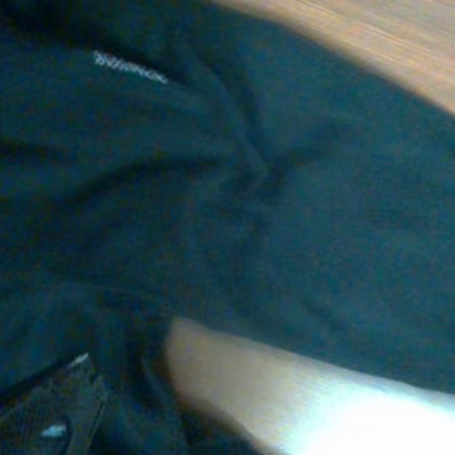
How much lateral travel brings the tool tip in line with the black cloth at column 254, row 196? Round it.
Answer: I'd say 2 centimetres left.
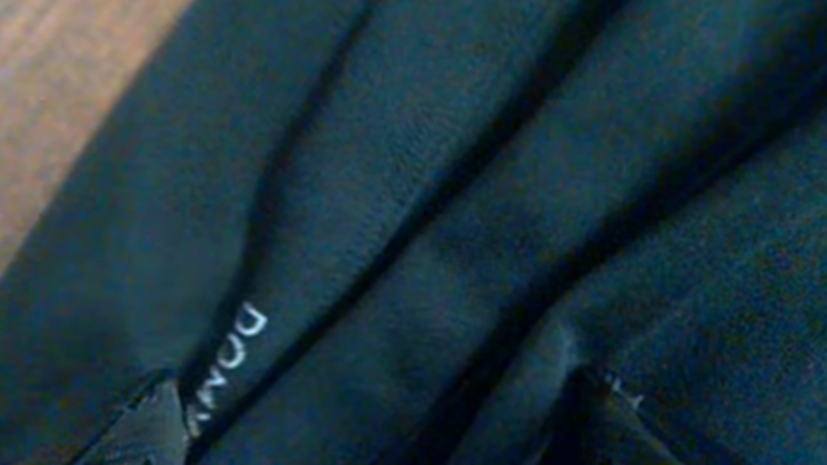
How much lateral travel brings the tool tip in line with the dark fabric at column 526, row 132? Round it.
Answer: I'd say 3 centimetres right.
